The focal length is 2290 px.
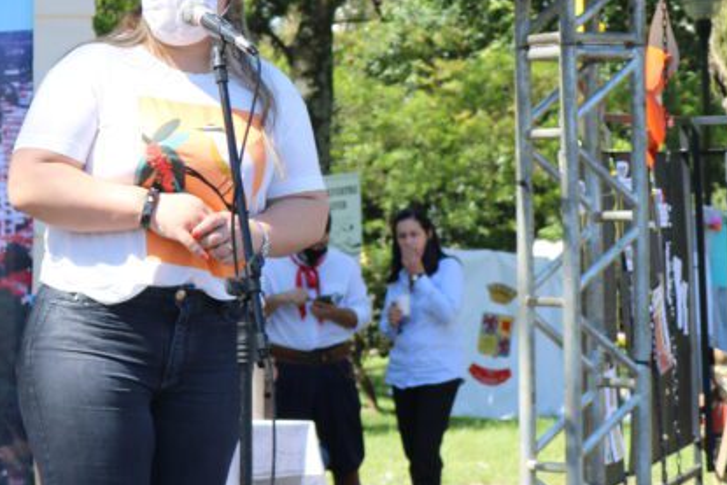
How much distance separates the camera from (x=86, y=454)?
392cm

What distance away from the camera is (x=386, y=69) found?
32.8 m

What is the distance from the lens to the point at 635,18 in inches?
360

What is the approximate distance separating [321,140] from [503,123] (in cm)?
1364

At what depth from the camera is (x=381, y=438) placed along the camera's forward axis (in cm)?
1929

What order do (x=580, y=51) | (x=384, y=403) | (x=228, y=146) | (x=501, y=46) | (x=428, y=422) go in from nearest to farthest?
(x=228, y=146), (x=580, y=51), (x=428, y=422), (x=384, y=403), (x=501, y=46)

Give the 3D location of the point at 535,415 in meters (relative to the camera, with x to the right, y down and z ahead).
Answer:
(0.70, 0.71, 9.48)

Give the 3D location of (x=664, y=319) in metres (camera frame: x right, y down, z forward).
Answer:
(1.28, 0.32, 9.82)

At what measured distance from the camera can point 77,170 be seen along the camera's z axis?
13.3 ft

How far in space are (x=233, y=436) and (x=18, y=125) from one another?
367cm

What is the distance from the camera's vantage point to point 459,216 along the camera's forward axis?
100.0ft

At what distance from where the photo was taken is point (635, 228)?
9.26 m

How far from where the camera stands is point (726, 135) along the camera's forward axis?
2450 cm

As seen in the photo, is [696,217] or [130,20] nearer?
[130,20]

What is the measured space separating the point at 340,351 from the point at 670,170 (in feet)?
8.91

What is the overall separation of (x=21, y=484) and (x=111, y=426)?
3924 millimetres

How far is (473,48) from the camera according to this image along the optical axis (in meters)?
32.1

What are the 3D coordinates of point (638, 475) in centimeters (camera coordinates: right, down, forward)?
(109, 93, 925)

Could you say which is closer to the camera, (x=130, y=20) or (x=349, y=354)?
(x=130, y=20)

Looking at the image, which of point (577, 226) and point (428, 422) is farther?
point (428, 422)

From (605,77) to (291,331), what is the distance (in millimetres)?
2953

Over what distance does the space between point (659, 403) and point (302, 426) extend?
75.0 inches

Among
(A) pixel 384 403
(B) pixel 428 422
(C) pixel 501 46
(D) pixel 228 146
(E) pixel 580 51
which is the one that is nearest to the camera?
(D) pixel 228 146
